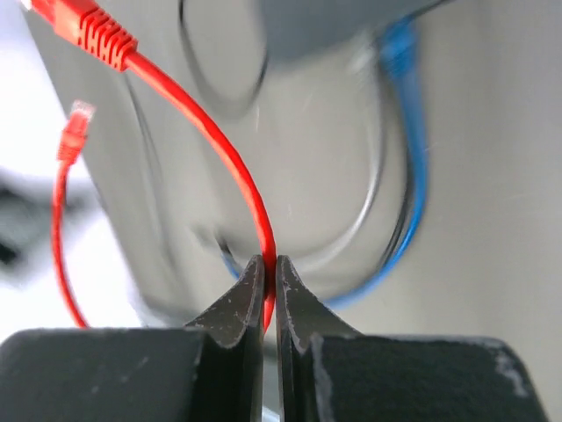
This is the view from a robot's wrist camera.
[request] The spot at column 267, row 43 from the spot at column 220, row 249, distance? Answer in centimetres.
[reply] 30.8
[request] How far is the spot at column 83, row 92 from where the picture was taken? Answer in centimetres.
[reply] 66.7
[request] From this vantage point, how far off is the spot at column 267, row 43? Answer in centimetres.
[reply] 29.7
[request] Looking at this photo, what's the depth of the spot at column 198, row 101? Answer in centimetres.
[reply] 43.0
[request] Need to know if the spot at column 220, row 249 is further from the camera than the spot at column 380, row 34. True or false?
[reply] true
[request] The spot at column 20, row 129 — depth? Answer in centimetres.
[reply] 76.4
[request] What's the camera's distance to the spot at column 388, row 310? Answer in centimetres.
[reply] 34.1
